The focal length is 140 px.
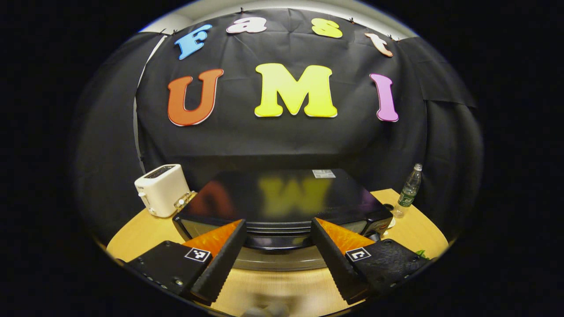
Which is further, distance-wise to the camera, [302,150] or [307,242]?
[302,150]

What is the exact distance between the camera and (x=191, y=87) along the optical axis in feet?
1.434

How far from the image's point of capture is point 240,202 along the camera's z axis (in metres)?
0.190

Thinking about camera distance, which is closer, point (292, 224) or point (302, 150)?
point (292, 224)

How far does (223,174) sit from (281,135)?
0.958ft

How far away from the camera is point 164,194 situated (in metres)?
0.315

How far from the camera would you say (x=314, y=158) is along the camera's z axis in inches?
20.86

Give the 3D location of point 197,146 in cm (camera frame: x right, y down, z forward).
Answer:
(-33.7, -7.0, 49.9)

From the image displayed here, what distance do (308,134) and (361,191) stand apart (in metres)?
0.355

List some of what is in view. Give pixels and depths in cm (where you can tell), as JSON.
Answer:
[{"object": "black electric oven", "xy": [282, 198], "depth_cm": 19.9}, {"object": "water bottle", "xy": [409, 187]}, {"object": "white toaster", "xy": [161, 189], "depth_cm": 30.6}]

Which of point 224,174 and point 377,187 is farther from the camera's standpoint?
point 377,187

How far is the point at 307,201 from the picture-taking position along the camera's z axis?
0.190 metres

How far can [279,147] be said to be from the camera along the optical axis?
1.699ft

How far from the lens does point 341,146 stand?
52.4 centimetres

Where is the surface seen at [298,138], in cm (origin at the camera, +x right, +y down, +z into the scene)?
(6.6, -10.2, 51.4)

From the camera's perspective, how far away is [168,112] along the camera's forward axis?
45.0 centimetres

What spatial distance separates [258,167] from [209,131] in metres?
0.255

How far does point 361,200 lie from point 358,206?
0.018 metres
